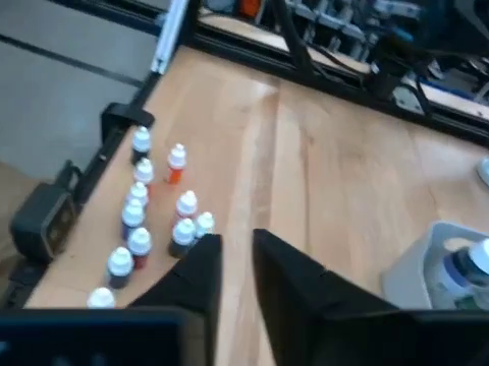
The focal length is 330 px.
how far ahead along the gripper direction is the white cap at (120, 260)
Reply in plain English.
Moving straight along its axis, the tool tip reaches the level of the white cap at (120, 260) after 11.7cm.
right of the claw: the white cap at (120, 260)?
No
wrist cam: the white cap at (120, 260) above or below the jaws' center line, how far
Reply in plain English.
In the end effector's frame, the white cap at (120, 260)'s up/down displacement from the approach line is 8.6cm down.
